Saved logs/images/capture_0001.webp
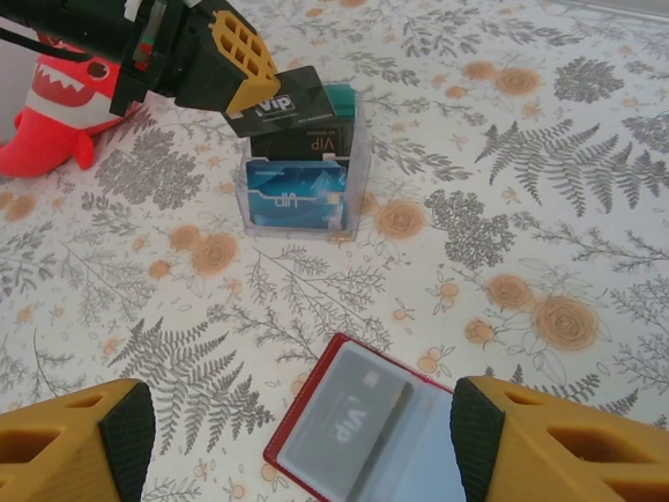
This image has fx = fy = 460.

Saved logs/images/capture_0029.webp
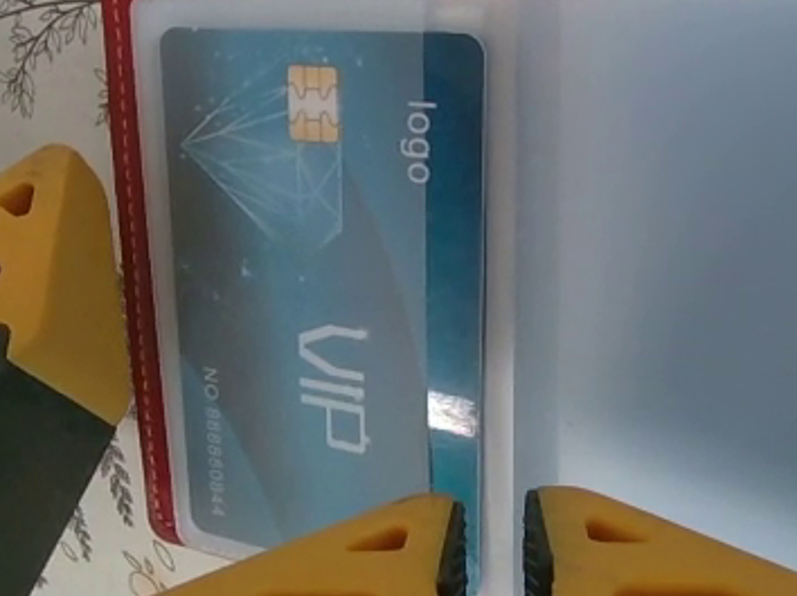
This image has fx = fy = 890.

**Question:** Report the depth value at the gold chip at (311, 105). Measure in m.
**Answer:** 0.129 meters.

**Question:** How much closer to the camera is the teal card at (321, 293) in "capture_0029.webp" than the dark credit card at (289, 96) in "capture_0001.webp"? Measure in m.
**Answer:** 0.198 meters.

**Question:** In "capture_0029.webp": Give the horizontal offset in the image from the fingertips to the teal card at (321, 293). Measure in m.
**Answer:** Left 0.026 meters.

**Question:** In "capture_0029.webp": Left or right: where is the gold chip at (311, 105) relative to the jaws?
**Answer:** Left.

